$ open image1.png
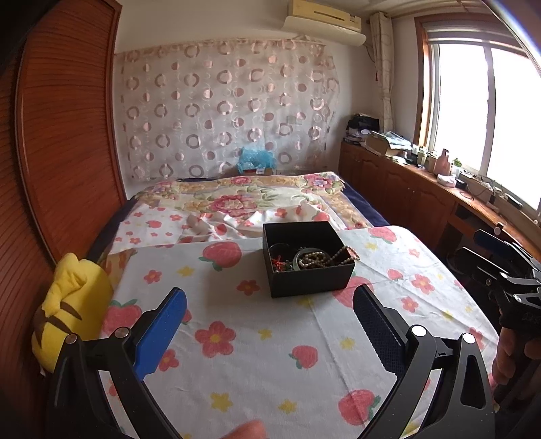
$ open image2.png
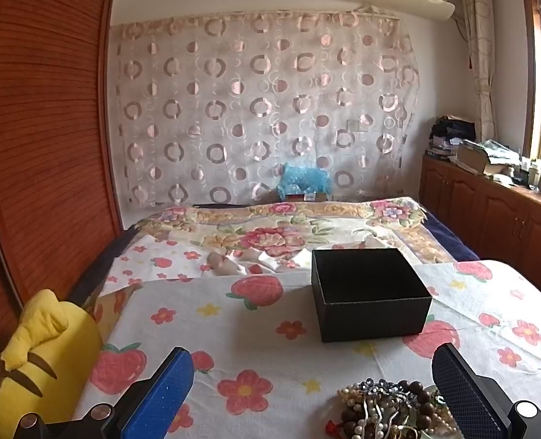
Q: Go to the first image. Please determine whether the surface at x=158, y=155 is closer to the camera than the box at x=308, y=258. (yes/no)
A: no
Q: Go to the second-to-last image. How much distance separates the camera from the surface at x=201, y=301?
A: Roughly 0.29 metres.
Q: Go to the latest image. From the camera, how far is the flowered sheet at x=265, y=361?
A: Roughly 0.29 metres.
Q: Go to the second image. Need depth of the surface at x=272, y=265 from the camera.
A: That's 0.99 metres.
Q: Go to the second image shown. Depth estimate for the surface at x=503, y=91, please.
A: I'd say 1.55 metres.
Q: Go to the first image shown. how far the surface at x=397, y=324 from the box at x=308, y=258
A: Just about 0.28 metres.
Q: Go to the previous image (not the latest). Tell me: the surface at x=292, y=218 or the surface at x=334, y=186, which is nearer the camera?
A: The surface at x=292, y=218 is the nearer one.
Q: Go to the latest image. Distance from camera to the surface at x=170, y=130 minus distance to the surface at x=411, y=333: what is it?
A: 1.72 metres, approximately.
